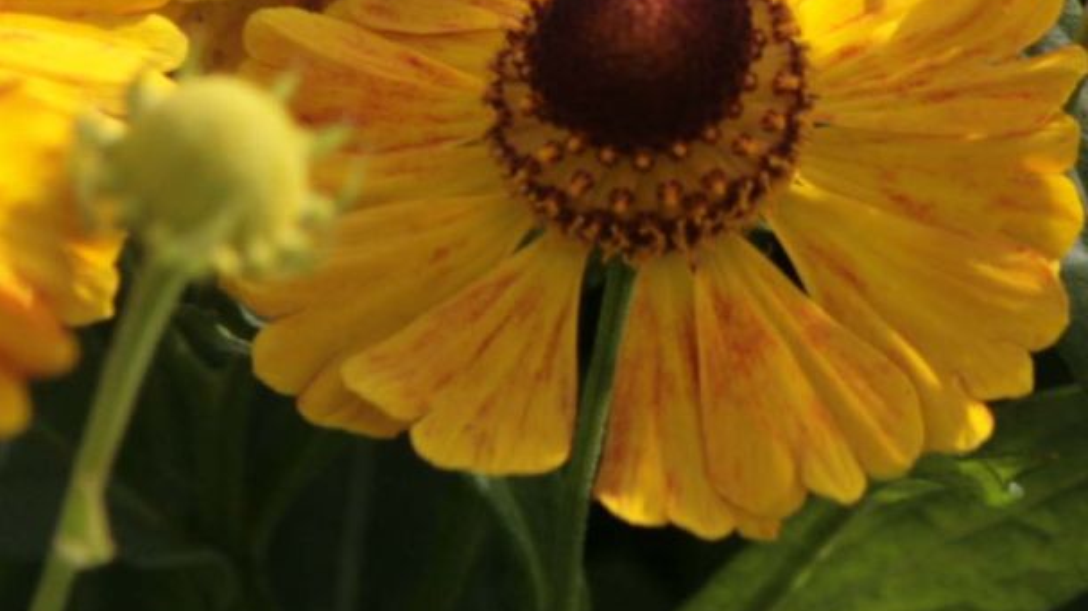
Q: what is distance of the yellow-green bud near column 210, row 176 to the camera
A: 23.0 centimetres
B: 11.5 centimetres
A: A
Q: Is distance camera to the surface at column 447, row 178 smaller than 60 centimetres?
A: Yes
B: No
A: A
Q: Compute the depth of the surface at column 1026, row 205 in camera coordinates.
A: 29.2 centimetres
B: 43.9 centimetres
C: 65.9 centimetres
D: 19.4 centimetres
A: A
Q: What's the depth of the surface at column 958, row 146 in this frame?
A: 15.9 centimetres
B: 8.5 centimetres
C: 29.6 centimetres
A: C
